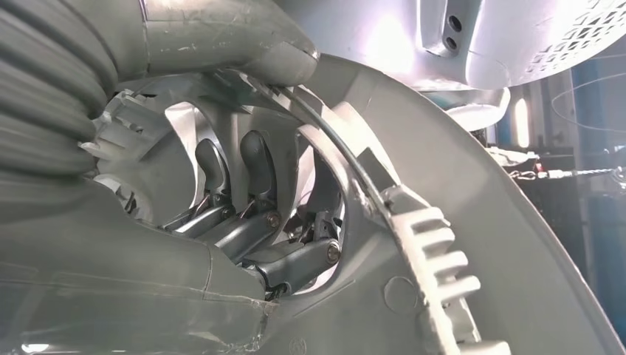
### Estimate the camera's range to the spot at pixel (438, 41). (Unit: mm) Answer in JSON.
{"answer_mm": 156}

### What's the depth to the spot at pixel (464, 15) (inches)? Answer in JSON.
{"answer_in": 5.3}

